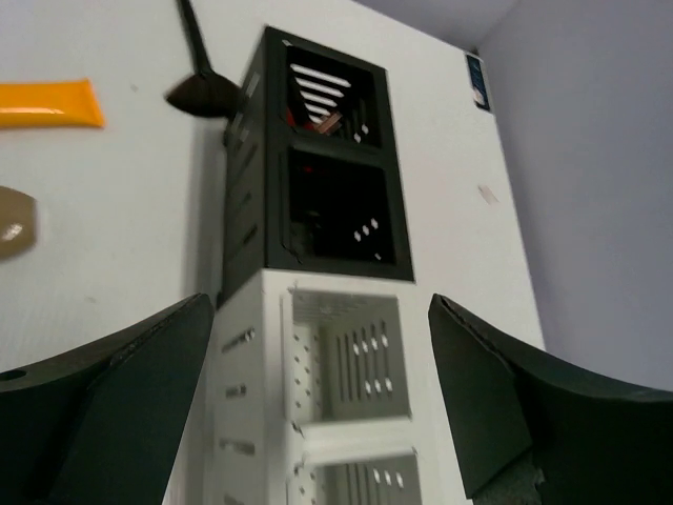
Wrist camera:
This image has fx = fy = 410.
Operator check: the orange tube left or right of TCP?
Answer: left
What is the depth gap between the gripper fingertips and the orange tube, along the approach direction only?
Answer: 8.2 inches
